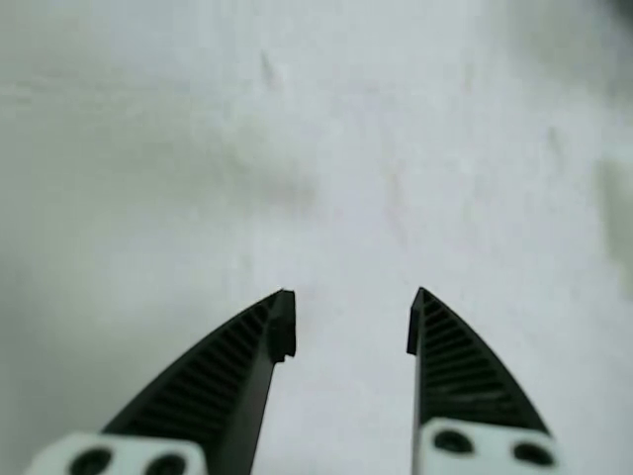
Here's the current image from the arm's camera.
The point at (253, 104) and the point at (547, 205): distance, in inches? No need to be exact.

~4 in.

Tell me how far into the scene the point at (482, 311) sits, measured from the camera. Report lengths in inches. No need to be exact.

~7 in.

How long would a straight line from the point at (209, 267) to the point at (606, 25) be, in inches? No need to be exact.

~7 in.

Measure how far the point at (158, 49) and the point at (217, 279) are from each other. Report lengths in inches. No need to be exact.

~3 in.

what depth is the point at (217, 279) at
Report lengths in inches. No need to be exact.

~7 in.

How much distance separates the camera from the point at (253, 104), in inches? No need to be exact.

~6 in.

